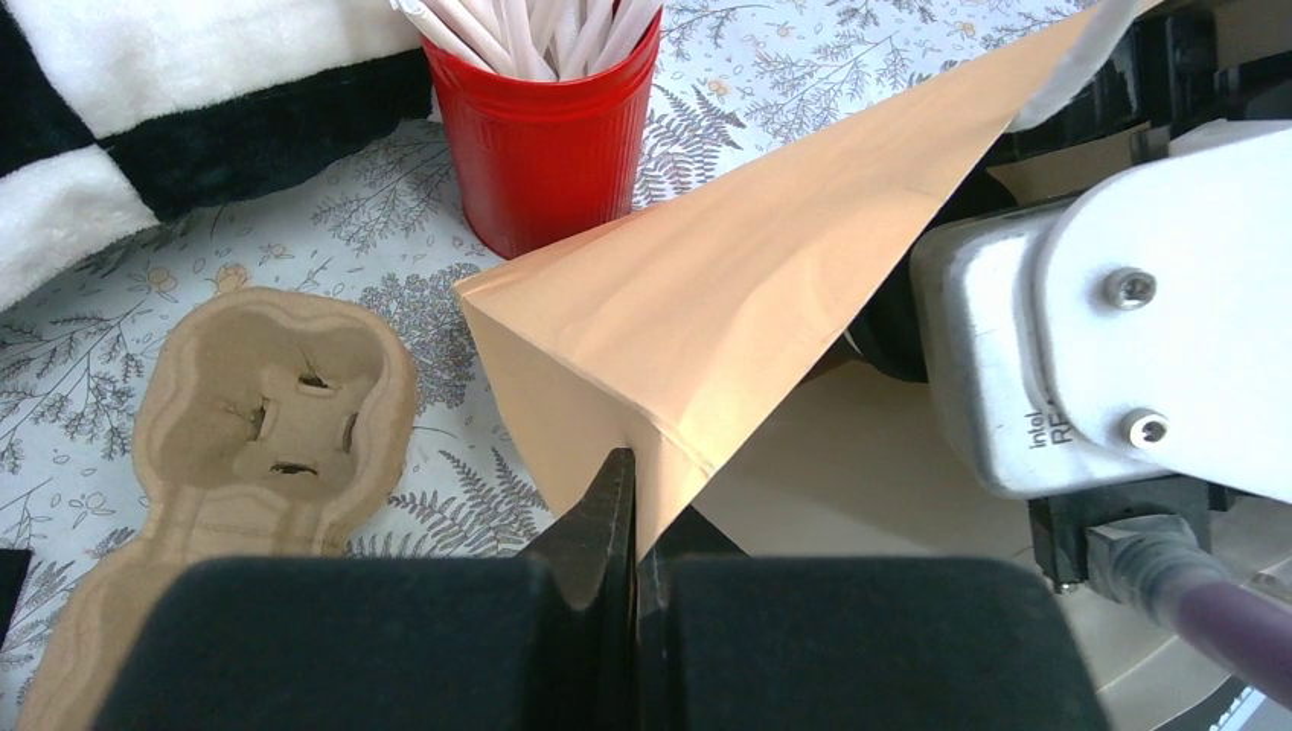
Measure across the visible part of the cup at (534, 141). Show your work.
Actual size ≈ 9.5 cm
Edges: (450, 150), (643, 130)
Apparent size = √((643 - 450)² + (150 - 130)²) = 194 px
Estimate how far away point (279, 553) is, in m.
0.27
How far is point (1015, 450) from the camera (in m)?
0.10
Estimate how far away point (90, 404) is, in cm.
33.9
